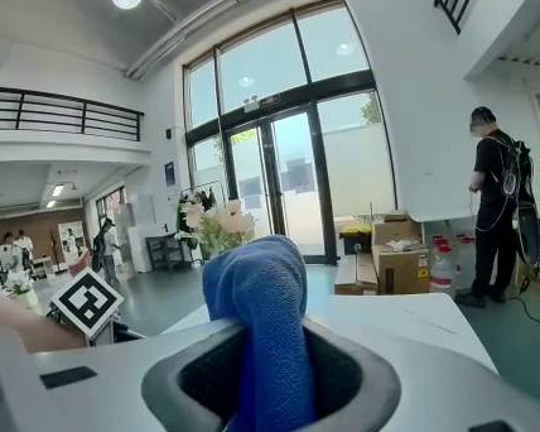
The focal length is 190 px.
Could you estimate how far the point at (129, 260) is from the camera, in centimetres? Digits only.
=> 373.6
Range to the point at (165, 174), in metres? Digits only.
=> 3.463
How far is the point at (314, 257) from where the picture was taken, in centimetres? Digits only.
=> 270.6
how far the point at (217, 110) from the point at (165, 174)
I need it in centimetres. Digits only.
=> 157.7
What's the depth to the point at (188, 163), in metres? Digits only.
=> 3.495
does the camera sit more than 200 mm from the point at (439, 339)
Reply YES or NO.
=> YES.
